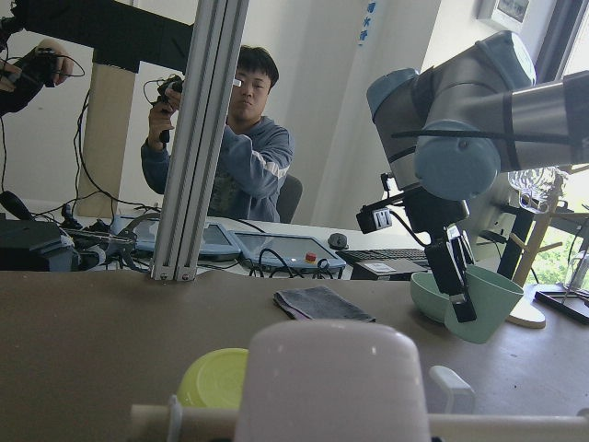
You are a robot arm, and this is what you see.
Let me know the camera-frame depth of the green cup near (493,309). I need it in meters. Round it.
0.53 meters
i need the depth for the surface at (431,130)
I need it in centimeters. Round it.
49 centimeters
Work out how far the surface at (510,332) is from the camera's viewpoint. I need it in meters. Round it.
0.80 meters
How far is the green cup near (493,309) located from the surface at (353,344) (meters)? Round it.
0.50 meters
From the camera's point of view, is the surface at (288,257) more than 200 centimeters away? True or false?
false
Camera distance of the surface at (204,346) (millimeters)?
515 millimeters
